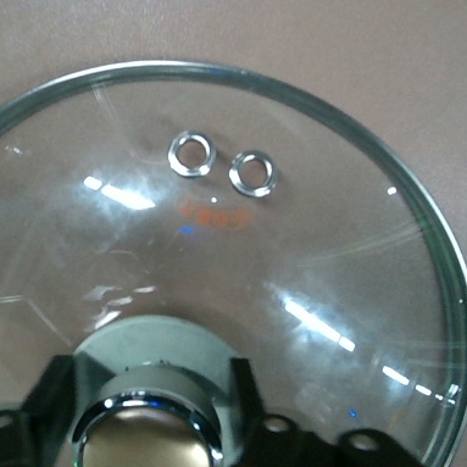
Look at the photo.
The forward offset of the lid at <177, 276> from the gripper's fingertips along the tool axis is 3 cm.
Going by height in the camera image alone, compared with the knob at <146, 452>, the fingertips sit higher.
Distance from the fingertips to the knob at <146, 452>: 3 cm.
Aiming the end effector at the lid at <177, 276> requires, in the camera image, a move up.
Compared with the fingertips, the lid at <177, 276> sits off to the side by 1 cm right.
